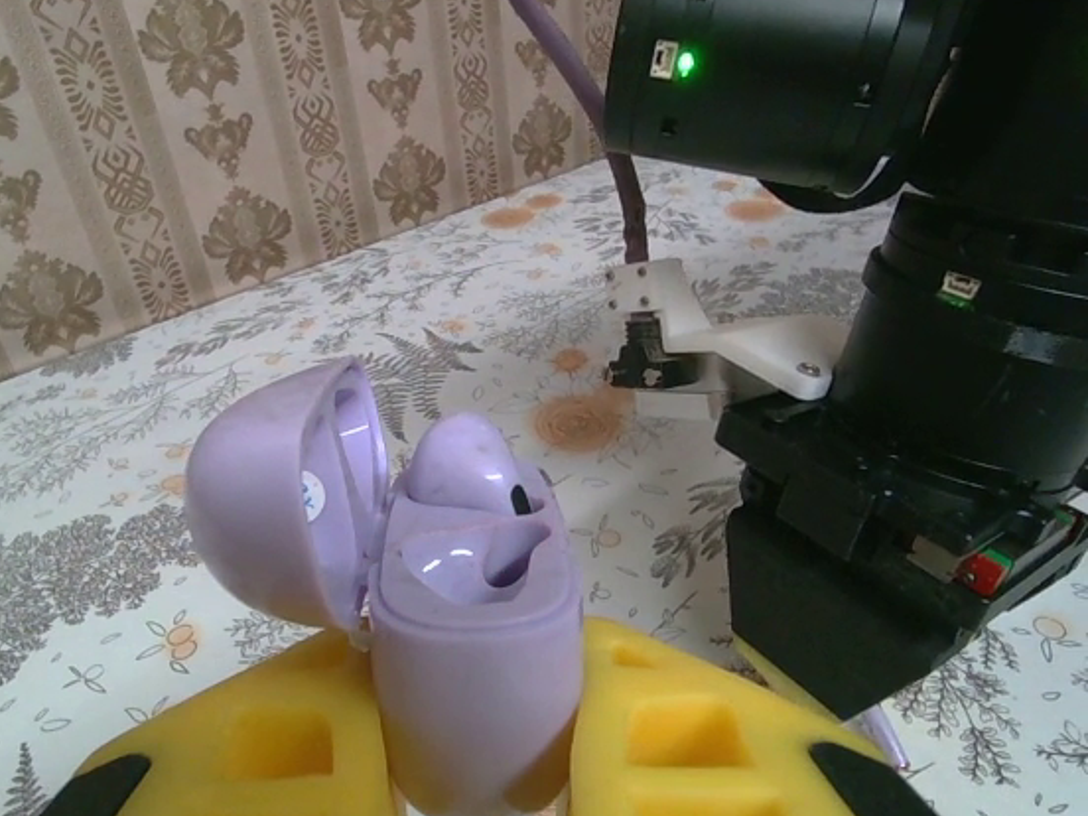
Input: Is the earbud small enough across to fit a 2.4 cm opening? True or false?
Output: True
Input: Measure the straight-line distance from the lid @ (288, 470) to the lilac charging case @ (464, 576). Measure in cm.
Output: 2.3 cm
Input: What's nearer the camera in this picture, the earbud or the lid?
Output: The lid
